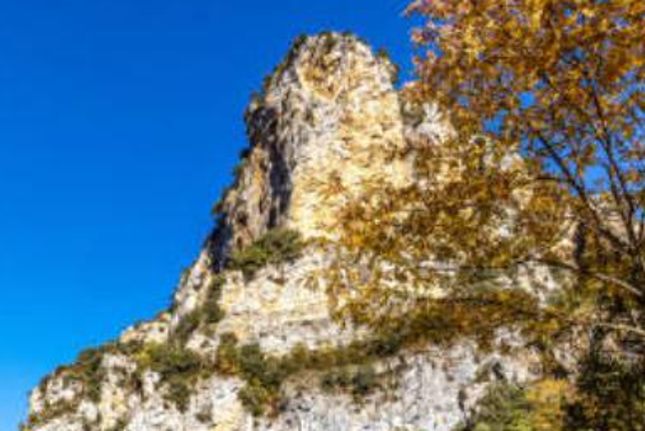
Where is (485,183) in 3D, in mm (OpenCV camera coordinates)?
(1409, -214, 6432)

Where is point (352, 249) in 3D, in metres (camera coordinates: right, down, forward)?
(0.22, 0.39, 6.38)

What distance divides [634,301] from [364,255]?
289cm

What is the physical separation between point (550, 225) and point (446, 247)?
1.01m

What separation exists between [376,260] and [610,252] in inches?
96.1

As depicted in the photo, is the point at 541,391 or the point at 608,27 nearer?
the point at 608,27

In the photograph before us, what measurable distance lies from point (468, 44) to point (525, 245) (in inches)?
80.9

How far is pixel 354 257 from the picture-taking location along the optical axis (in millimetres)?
6431

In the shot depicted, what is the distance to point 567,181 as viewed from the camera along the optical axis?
21.3 ft

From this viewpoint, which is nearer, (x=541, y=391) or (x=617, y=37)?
(x=617, y=37)

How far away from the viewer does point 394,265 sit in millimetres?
6638

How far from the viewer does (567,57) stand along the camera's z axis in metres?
6.27

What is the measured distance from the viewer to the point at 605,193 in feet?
22.8

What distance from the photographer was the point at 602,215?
22.9 feet

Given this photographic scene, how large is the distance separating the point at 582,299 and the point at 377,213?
256 cm

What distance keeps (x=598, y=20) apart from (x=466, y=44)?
1.02 m

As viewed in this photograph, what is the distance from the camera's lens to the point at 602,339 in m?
8.23

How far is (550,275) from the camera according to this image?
7.37 meters

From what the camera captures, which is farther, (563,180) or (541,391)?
(541,391)

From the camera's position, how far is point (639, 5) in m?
5.26

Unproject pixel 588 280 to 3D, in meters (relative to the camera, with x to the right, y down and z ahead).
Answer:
(2.59, 0.79, 7.08)
